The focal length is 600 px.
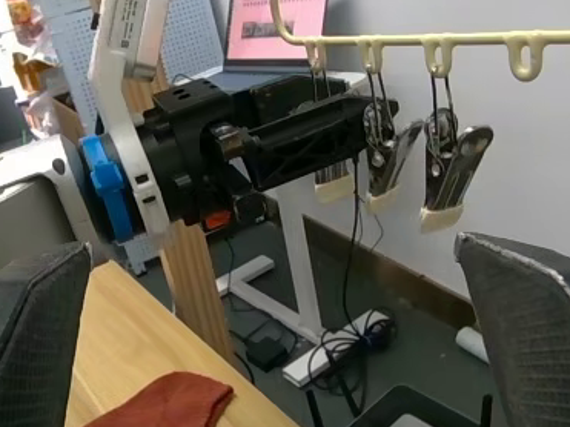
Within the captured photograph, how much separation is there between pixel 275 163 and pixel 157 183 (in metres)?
0.05

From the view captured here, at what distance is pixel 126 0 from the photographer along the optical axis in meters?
0.22

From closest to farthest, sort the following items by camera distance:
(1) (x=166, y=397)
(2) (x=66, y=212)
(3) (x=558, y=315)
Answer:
(3) (x=558, y=315)
(2) (x=66, y=212)
(1) (x=166, y=397)

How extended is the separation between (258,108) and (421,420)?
0.95m

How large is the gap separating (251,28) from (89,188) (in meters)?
1.19

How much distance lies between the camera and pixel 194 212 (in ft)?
0.85

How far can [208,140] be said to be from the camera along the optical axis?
0.25 m

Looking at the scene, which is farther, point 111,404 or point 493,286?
point 111,404

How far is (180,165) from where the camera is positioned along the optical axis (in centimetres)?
25.0

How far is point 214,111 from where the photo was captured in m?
0.26

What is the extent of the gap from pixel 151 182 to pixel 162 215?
1.6 centimetres

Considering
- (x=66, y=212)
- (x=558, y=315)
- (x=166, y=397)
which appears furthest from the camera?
(x=166, y=397)

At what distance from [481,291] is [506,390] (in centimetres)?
1.6

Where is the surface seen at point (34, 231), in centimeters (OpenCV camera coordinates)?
(-9.7, 0.7, 22.6)

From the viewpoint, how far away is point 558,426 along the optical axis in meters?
0.08

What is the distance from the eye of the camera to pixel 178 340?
21.20 inches

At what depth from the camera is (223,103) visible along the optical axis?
256 mm

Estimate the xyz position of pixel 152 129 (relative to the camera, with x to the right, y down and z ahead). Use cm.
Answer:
(-5.6, -3.5, 25.0)

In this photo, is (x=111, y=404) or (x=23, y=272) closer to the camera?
(x=23, y=272)

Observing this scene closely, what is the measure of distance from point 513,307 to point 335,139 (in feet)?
0.57

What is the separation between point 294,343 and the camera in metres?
1.33

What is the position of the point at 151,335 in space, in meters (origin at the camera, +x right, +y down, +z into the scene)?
(-0.124, 0.113, 0.549)

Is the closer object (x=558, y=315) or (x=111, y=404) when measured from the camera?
(x=558, y=315)
